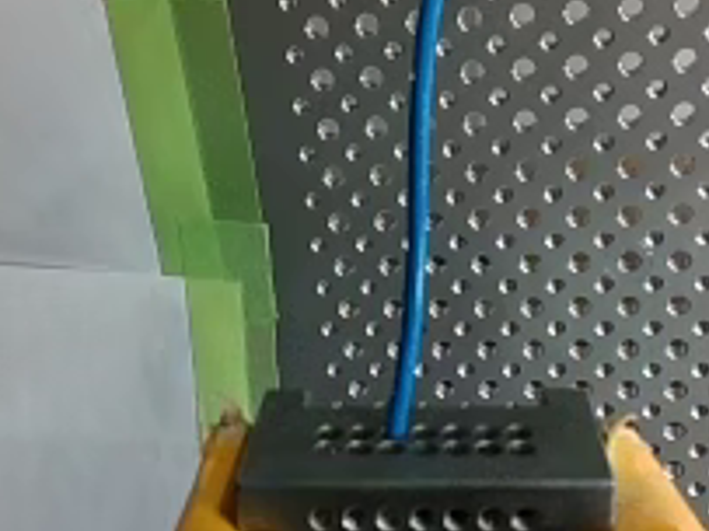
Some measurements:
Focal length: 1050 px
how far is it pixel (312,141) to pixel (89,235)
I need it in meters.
Pixel (312,141) and pixel (89,235) are 0.11 meters apart.
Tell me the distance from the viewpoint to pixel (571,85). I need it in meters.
In camera coordinates, pixel (571,85) has a depth of 0.41 meters.
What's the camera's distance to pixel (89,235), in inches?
The range from the camera to pixel (89,235) is 19 inches.
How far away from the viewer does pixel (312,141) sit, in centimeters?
From the lens, pixel (312,141) is about 43 centimeters away.
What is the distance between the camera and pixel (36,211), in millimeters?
Along the camera's viewing axis, pixel (36,211) is 475 millimeters out.
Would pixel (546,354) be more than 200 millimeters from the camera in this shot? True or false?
True
